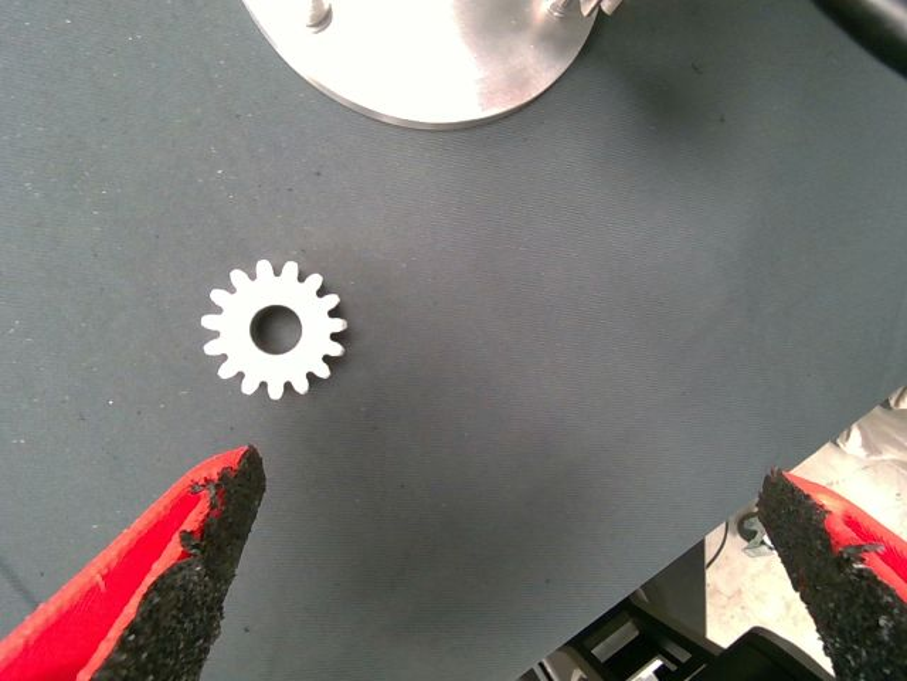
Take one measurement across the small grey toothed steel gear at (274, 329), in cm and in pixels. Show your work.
Physical size ≈ 3.7 cm
Edges: (206, 352), (329, 311)
Apparent size = √((329 - 206)² + (352 - 311)²) = 130 px
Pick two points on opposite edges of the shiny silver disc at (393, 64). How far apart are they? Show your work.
Physical size ≈ 9.9 cm
Edges: (289, 64), (569, 64)
Apparent size = 569 - 289 = 280 px
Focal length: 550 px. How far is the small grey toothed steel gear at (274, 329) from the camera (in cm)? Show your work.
Distance from the camera = focal length × physical size / apparent size = 550 × 3.7 / 130 = 15.7 cm
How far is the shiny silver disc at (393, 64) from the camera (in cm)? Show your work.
Distance from the camera = focal length × physical size / apparent size = 550 × 9.9 / 280 = 19.4 cm
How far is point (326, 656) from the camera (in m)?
0.195
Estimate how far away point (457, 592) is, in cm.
20.7
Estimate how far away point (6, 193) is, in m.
0.164
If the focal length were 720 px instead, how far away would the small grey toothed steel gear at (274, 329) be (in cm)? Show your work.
Distance from the camera = focal length × physical size / apparent size = 720 × 3.7 / 130 = 20.5 cm
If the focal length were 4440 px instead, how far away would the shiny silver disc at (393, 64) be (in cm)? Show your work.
Distance from the camera = focal length × physical size / apparent size = 4440 × 9.9 / 280 = 157.0 cm
